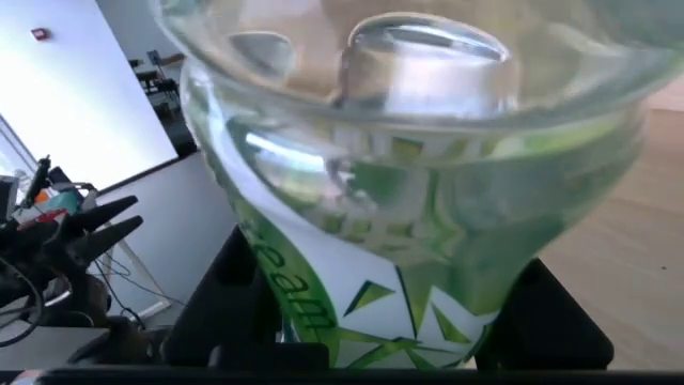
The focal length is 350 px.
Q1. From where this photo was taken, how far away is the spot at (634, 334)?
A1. ~24.2 cm

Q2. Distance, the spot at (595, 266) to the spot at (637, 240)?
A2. ~5.3 cm

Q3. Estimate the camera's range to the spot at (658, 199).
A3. ~34.4 cm

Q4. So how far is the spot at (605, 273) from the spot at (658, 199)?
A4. ~12.7 cm

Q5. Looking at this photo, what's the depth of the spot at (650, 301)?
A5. ~25.9 cm

